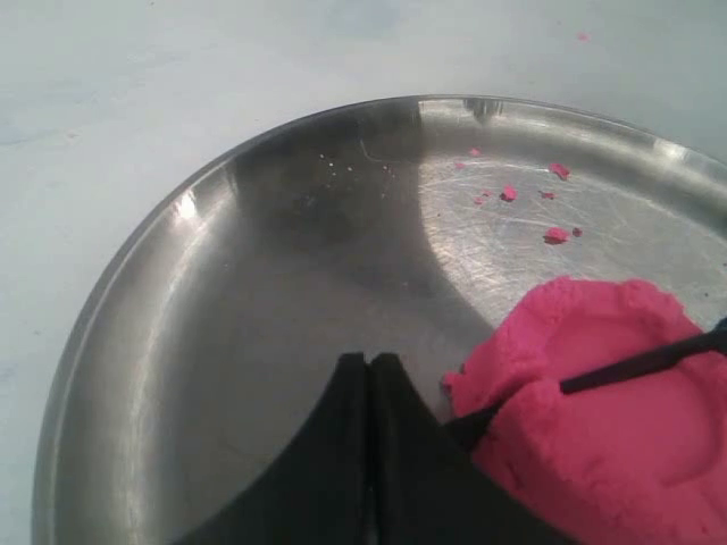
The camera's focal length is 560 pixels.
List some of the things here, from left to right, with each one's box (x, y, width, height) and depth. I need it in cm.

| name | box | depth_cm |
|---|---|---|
| round metal tray | [34, 98, 693, 447] | 19.8 |
| pink play dough | [444, 277, 283, 268] | 11.4 |
| black plastic stick | [444, 320, 283, 131] | 12.7 |
| pink play dough | [501, 185, 17, 17] | 21.7 |
| pink play dough | [544, 227, 26, 17] | 20.5 |
| pink play dough | [549, 164, 21, 17] | 22.9 |

